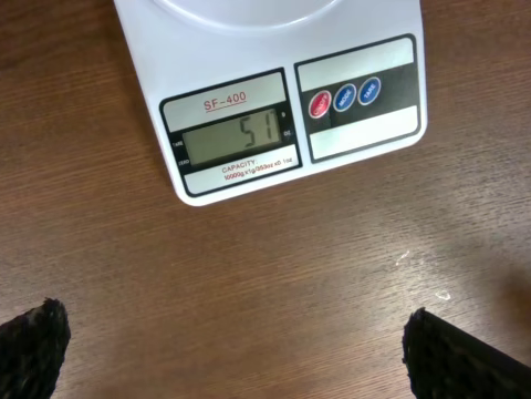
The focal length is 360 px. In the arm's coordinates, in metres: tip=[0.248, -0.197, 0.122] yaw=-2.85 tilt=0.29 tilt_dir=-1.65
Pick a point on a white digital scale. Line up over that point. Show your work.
White digital scale: pixel (282, 81)
Spot straight below the gripper: (218, 216)
Gap right in the image ≈ 0.034 m
Gap up in the image ≈ 0.078 m
Image right, in the arm's axes = (cos(yaw), sin(yaw)) = (cos(-2.85), sin(-2.85)) = (-0.958, -0.287)
Image up, in the arm's axes = (-sin(yaw), cos(yaw)) = (0.287, -0.958)
Move = gap right × image right + gap up × image up = 0.034 × (-0.958, -0.287) + 0.078 × (0.287, -0.958) = (-0.010, -0.084) m
Target = tip + move = (0.248, -0.197) + (-0.010, -0.084) = (0.238, -0.281) m
Length of the move = √((-0.010)² + (-0.084)²) = 0.085 m
Lined up already (within 0.02 m)? 0.085 ≥ 0.02, so no
